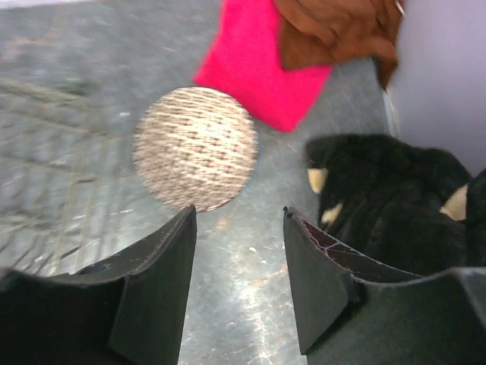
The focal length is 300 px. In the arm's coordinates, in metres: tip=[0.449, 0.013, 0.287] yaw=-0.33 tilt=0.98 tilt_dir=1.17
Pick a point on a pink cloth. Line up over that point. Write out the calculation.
Pink cloth: at (240, 68)
Where the gripper would land: (220, 211)
Gap right in the picture ≈ 0.024 m
Gap up in the picture ≈ 0.189 m
Picture right, in the arm's axes = (cos(yaw), sin(yaw)) = (cos(-0.33), sin(-0.33)) = (0.946, -0.324)
Picture up, in the arm's axes = (-sin(yaw), cos(yaw)) = (0.324, 0.946)
Move = gap right × picture right + gap up × picture up = 0.024 × (0.946, -0.324) + 0.189 × (0.324, 0.946) = (0.084, 0.171) m
Target = tip + move = (0.449, 0.013) + (0.084, 0.171) = (0.533, 0.184) m
Length of the move = √(0.084² + 0.171²) = 0.191 m
Already lined up (within 0.02 m)? 0.191 ≥ 0.02, so no
